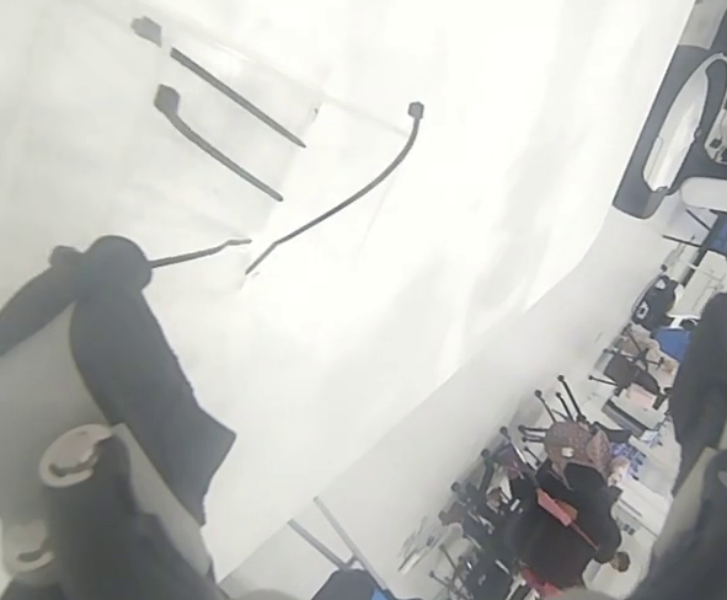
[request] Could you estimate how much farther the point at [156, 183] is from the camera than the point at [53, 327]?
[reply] About 79 millimeters
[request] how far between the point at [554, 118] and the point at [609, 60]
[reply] About 68 millimeters
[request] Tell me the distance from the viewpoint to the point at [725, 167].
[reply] About 2109 millimeters
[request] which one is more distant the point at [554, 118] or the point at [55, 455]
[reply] The point at [554, 118]
